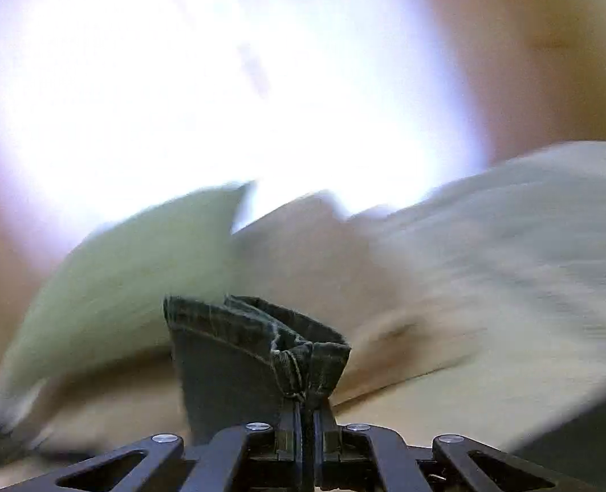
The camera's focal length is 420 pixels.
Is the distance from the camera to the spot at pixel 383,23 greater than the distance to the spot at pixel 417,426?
Yes.
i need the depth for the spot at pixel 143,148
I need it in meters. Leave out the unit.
1.41
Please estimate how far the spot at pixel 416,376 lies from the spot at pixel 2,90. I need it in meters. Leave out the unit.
1.73
